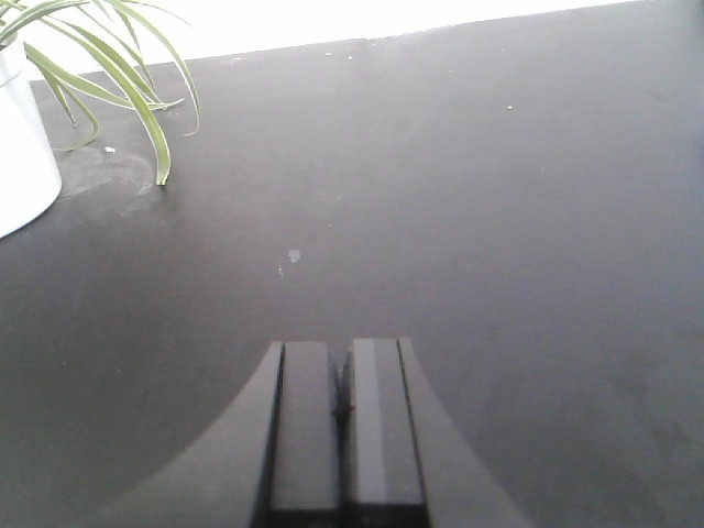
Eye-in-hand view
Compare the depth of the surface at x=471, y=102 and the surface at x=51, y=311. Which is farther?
surface at x=471, y=102
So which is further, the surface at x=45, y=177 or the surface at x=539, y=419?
surface at x=45, y=177
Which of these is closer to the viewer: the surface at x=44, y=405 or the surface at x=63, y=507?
surface at x=63, y=507
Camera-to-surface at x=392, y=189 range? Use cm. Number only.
42.4
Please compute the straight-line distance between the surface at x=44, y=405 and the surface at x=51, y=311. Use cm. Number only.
8.3
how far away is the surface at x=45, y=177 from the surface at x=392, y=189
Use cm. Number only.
29.6
